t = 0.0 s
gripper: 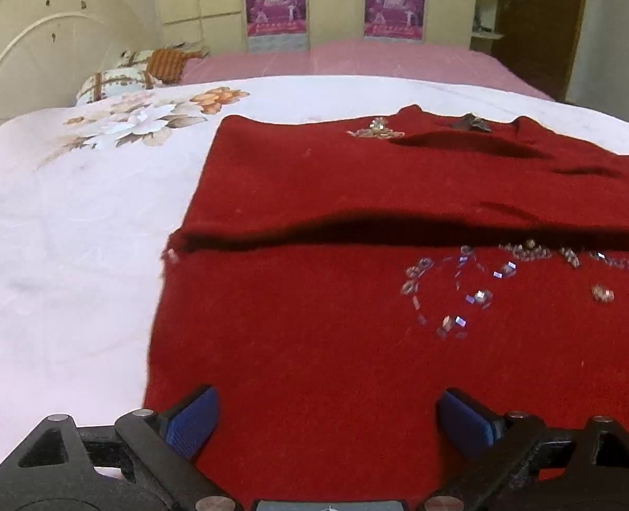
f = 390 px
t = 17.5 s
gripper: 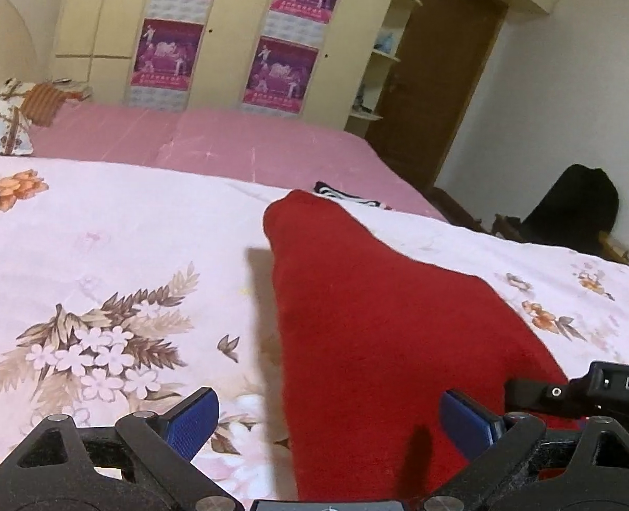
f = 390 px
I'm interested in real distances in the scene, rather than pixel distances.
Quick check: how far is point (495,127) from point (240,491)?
329.2 centimeters.
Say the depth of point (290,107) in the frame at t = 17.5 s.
242.3 centimeters.
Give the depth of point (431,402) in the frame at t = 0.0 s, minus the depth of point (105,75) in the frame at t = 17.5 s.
-181.2 centimeters.
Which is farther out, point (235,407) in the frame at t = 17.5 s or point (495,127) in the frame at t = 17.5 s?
Point (495,127) in the frame at t = 17.5 s.
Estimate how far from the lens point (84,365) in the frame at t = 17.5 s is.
18.2 centimeters.
